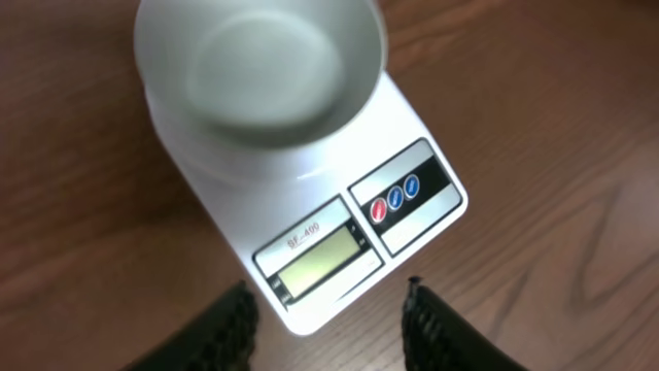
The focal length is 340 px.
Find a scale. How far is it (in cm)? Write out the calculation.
Location: (327, 207)
Edge pixels: (214, 222), (401, 93)
Span in the image = sqrt((401 - 214)**2 + (222 - 93)**2) = 227 px
Physical span ~ 15.2 cm
Distance = focal length * physical span / span in the image = 340 * 15.2 / 227 = 22.8 cm
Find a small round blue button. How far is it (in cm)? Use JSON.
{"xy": [410, 184], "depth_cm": 22.9}
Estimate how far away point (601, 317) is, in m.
0.25
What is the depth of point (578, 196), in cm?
27.1
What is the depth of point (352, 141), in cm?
22.4
